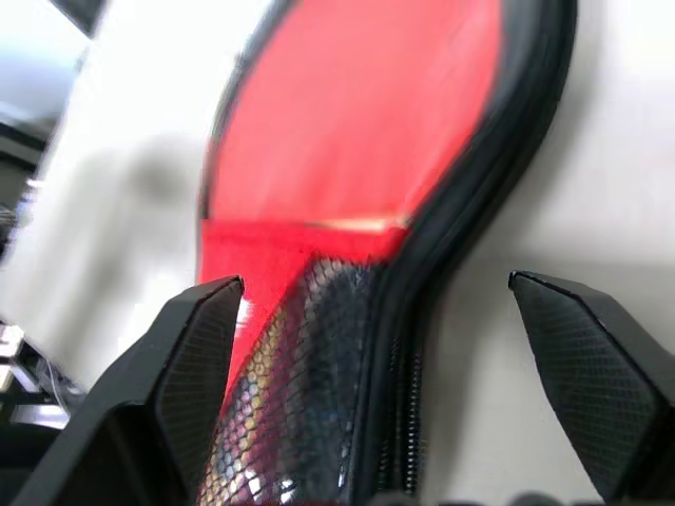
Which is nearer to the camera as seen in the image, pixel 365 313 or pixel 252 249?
pixel 365 313

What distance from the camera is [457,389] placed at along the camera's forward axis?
11.9cm

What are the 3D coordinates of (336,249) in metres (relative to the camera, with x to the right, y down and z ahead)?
(0.001, -0.001, 0.136)

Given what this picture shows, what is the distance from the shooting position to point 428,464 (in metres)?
0.12

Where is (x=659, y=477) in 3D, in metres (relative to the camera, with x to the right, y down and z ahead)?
(0.049, 0.034, 0.062)

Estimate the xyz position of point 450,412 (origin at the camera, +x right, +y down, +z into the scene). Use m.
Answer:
(0.034, 0.046, 0.119)

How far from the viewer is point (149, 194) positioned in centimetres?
33.0

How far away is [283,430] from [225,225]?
4.27 inches

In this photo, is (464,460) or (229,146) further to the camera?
(229,146)

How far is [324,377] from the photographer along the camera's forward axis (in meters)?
0.12

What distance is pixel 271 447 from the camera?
0.12m

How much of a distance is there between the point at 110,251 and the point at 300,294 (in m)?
0.27

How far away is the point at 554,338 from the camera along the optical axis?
0.09 meters

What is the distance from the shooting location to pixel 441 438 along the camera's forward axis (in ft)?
0.39

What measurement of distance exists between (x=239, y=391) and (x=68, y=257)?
0.35 m

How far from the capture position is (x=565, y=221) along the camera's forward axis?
0.11 metres

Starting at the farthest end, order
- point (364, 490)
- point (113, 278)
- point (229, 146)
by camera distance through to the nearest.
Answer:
point (113, 278)
point (229, 146)
point (364, 490)

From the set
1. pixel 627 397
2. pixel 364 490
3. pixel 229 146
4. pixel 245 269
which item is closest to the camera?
pixel 627 397

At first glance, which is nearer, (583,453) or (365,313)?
(583,453)

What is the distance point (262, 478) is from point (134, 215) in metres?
0.27

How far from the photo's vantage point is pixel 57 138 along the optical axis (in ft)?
1.89

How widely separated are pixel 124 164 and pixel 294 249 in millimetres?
302

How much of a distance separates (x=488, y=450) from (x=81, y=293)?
0.36m
